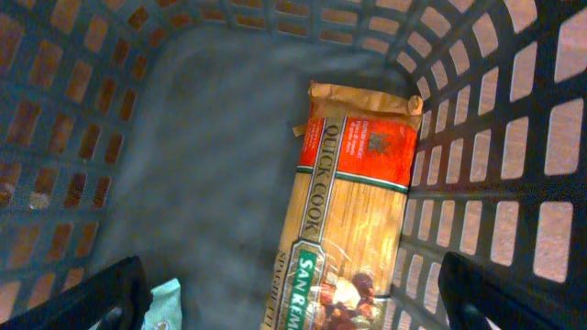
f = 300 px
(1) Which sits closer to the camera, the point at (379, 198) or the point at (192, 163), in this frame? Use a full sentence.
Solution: Checking the point at (379, 198) against the point at (192, 163), the one with less depth is the point at (379, 198).
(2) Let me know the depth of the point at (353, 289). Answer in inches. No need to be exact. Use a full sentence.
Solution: Looking through the camera, the point at (353, 289) is about 8 in away.
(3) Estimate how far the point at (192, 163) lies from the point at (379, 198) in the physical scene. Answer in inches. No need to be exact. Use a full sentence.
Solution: The direct distance between the point at (379, 198) and the point at (192, 163) works out to 6 in.
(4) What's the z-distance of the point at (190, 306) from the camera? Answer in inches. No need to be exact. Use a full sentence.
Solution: From where the picture was taken, the point at (190, 306) is about 9 in away.
